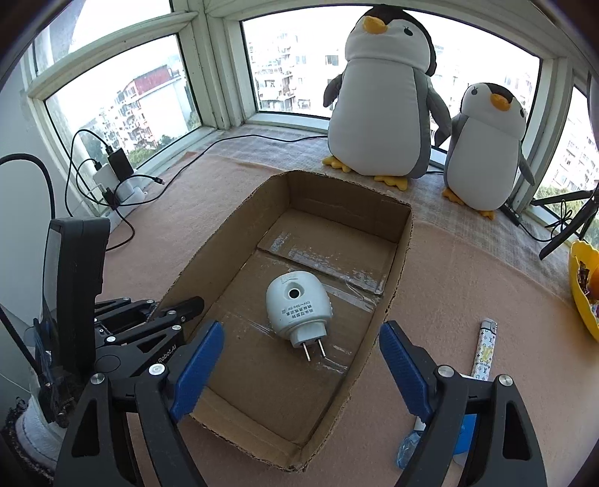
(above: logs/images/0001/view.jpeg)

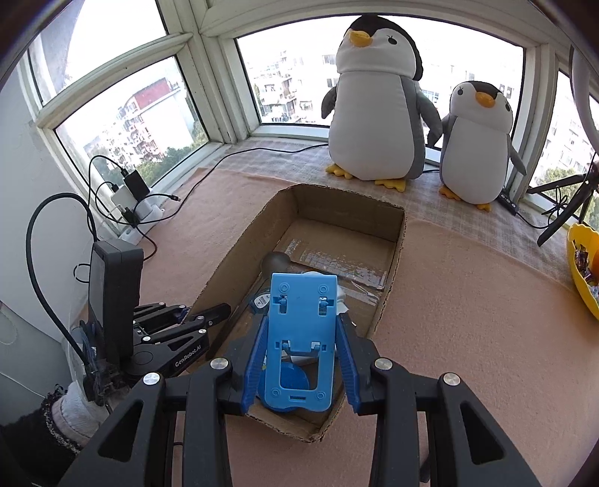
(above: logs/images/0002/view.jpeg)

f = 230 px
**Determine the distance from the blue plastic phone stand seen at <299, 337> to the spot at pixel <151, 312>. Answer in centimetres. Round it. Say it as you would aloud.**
eighteen centimetres

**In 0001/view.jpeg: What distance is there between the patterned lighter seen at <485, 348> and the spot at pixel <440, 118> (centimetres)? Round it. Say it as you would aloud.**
thirty-one centimetres

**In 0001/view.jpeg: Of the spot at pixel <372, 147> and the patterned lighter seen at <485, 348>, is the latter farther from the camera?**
no

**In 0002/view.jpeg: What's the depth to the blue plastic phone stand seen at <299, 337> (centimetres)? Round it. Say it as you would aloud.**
twelve centimetres

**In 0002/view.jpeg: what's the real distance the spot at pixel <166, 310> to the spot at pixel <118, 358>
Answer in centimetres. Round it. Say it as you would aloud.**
ten centimetres

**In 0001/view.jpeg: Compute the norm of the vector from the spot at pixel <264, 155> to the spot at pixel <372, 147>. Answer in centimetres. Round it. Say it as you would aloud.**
twenty-two centimetres

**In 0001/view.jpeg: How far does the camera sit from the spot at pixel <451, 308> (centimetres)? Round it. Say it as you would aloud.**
twenty-one centimetres

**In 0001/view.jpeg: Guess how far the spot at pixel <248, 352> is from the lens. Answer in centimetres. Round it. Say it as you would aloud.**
twenty centimetres

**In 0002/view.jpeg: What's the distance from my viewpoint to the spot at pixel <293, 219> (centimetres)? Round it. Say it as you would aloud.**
thirty-four centimetres

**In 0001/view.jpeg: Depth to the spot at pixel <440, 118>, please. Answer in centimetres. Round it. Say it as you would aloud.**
twenty-four centimetres

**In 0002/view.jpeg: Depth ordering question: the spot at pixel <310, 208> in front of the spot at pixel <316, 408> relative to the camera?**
no

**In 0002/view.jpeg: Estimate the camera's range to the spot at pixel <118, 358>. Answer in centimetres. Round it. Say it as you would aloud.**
eleven centimetres

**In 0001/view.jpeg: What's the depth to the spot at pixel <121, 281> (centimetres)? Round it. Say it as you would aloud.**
twenty-seven centimetres

